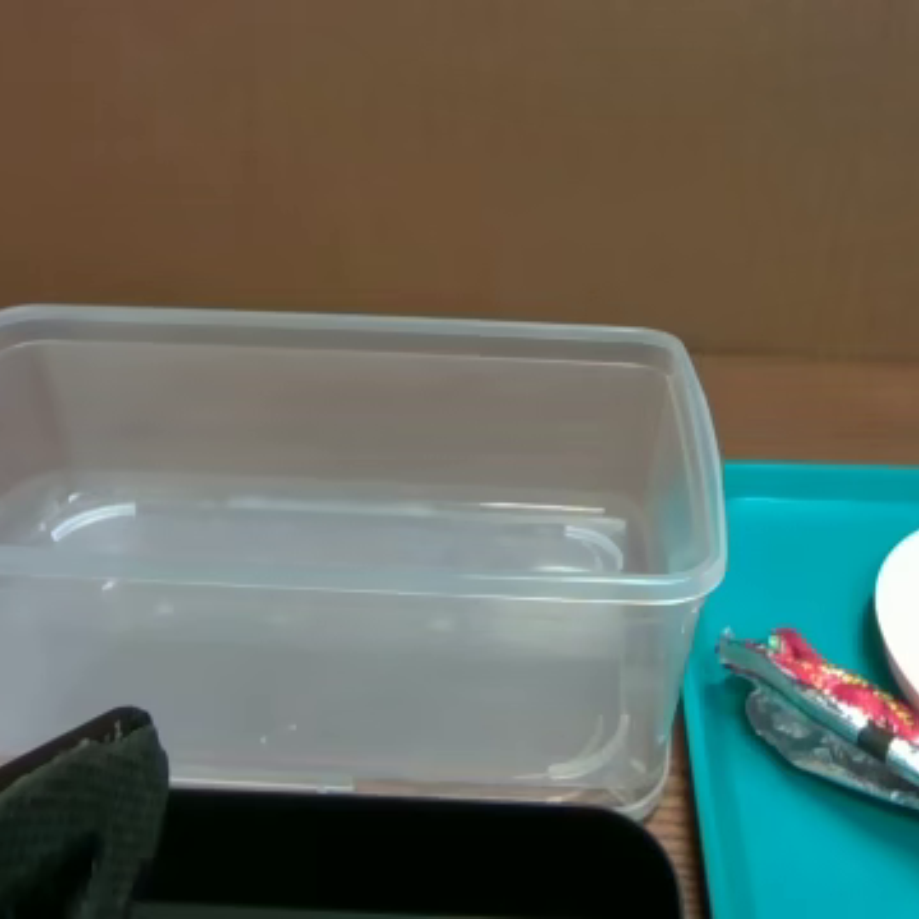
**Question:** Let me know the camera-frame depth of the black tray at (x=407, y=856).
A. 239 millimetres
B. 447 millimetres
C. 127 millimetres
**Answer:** A

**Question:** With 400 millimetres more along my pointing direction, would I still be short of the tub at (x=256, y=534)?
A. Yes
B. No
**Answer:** B

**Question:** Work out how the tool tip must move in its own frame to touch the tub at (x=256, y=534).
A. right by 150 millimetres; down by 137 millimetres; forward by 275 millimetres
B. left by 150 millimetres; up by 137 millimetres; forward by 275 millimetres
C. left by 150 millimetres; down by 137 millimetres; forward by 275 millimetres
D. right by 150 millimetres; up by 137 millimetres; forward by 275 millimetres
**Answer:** C

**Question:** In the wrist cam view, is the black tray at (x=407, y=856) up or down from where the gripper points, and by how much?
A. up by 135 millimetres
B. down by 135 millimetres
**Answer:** B

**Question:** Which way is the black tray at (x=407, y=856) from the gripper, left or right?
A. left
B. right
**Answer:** A

